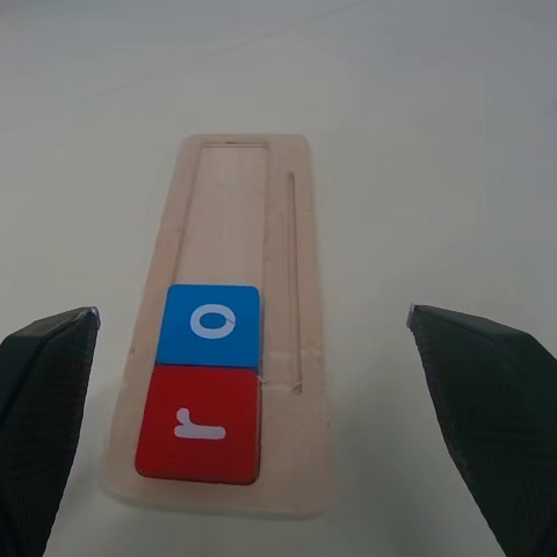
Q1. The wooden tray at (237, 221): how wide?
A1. 6.0 cm.

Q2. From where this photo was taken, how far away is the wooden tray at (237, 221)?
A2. 18.1 cm.

